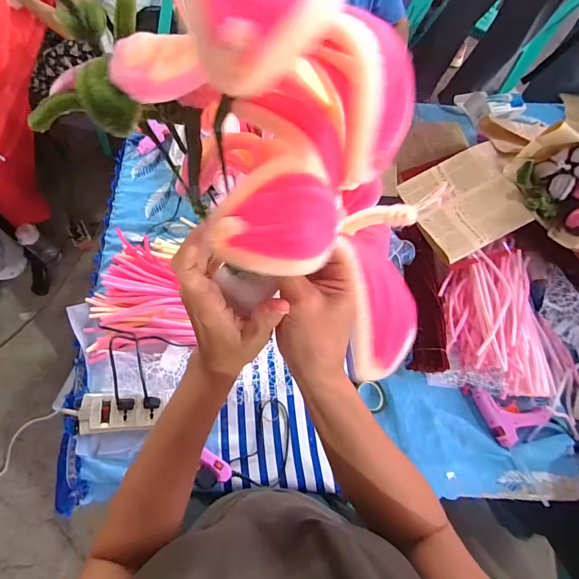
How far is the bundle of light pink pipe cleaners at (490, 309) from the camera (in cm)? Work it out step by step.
Opposite edges: (501, 241), (536, 397)
True span ≈ 31.0 cm
Apparent span = √((536 - 501)² + (397 - 241)²) = 160 px
Focal length ≈ 370 px
Depth = focal length · true span / apparent span = 370 · 31.0 / 160 = 71.7 cm
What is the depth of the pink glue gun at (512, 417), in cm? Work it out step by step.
Opposite edges: (463, 392), (551, 416)
True span ≈ 16.5 cm
Apparent span = √((551 - 463)² + (416 - 392)²) = 91 px
Depth = focal length · true span / apparent span = 370 · 16.5 / 91 = 67.1 cm
